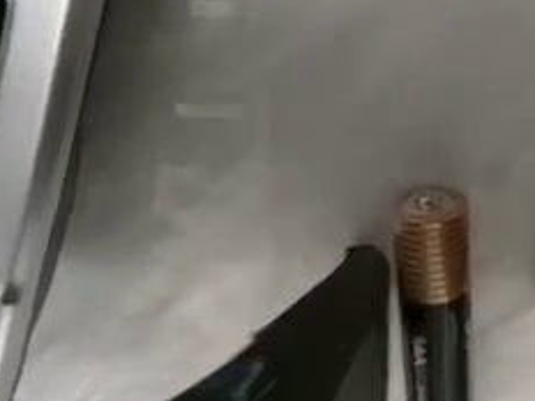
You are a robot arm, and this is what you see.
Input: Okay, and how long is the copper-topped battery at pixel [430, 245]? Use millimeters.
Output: Approx. 15 millimeters
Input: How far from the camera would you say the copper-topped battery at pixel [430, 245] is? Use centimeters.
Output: Approx. 9.8 centimeters
